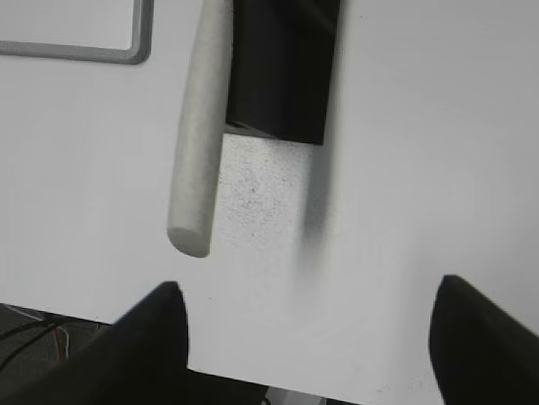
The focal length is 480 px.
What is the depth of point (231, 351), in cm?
36.8
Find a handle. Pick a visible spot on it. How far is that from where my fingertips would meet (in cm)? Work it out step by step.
Where the fingertips would meet: pixel (311, 318), depth: about 12.1 cm
Handle: pixel (196, 127), depth: about 21.0 cm
Forward = object depth - fingertip depth = 21.0 - 12.1 = 8.9 cm
Right of the fingertips: about -5.1 cm
Down from the fingertips: about -6.4 cm
Total distance = sqrt(forward^2 + right^2 + down^2) = sqrt(8.9^2 + (-5.1)^2 + (-6.4)^2) = 12.1 cm
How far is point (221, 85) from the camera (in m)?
0.215
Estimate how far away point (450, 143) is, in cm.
33.5
